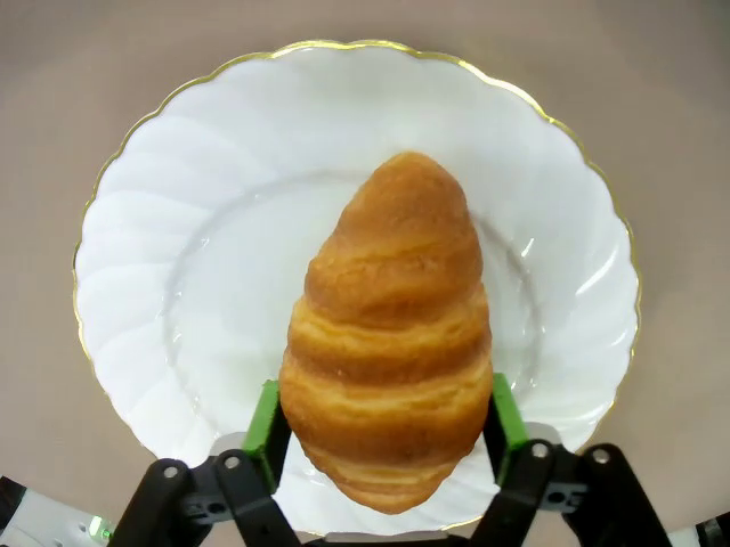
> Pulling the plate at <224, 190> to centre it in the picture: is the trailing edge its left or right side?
left
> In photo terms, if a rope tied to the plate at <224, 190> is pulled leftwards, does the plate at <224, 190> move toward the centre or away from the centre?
away from the centre
